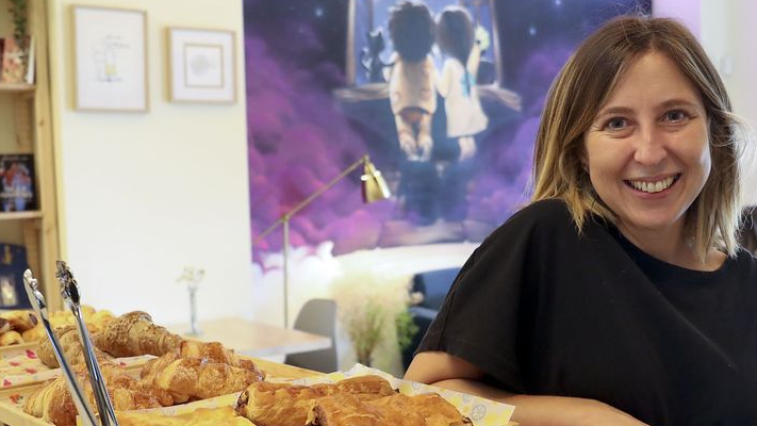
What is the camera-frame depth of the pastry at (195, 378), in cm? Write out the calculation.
Edges: (145, 387), (255, 364)
Physical span parallel to the image plane ~ 16.2 cm
Span in the image = sqrt((255 - 145)**2 + (387 - 364)**2) = 112 px
Focal length ~ 980 px
Distance = focal length * physical span / span in the image = 980 * 16.2 / 112 = 141.8 cm
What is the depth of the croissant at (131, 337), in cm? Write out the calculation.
Edges: (92, 338), (181, 336)
Physical span parallel to the image plane ~ 15.9 cm
Span in the image = sqrt((181 - 92)**2 + (338 - 336)**2) = 89 px
Distance = focal length * physical span / span in the image = 980 * 15.9 / 89 = 175.1 cm
